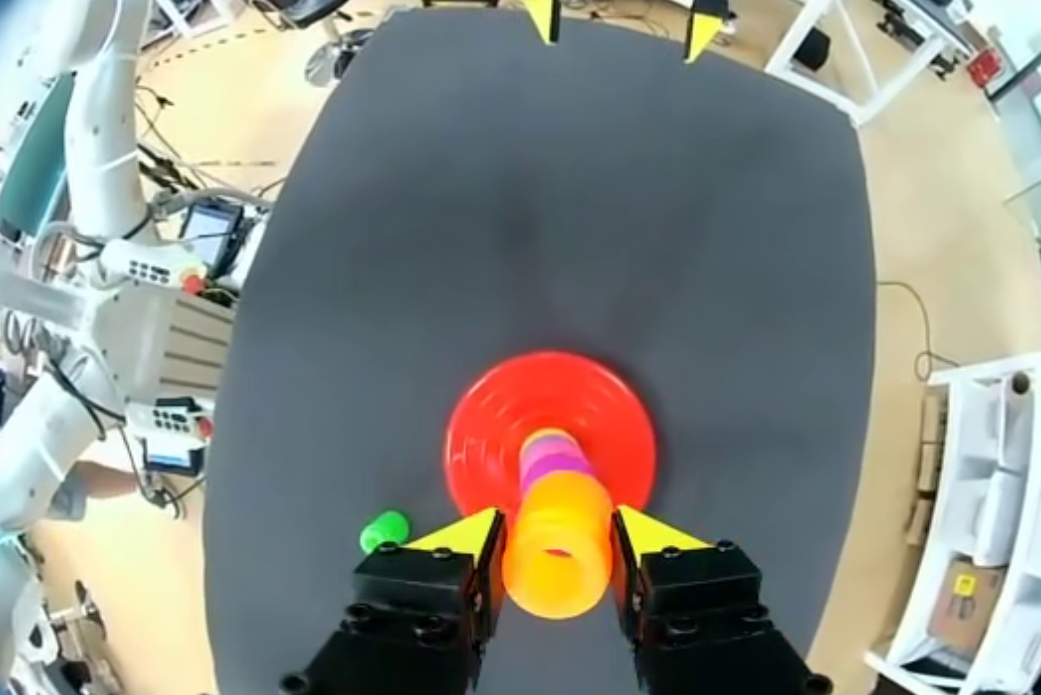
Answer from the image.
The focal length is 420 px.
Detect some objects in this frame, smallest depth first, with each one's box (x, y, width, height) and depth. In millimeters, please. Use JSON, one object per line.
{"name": "green plastic object", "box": [360, 510, 50, 44], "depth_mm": 296}
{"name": "red plate", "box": [444, 350, 211, 166], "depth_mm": 327}

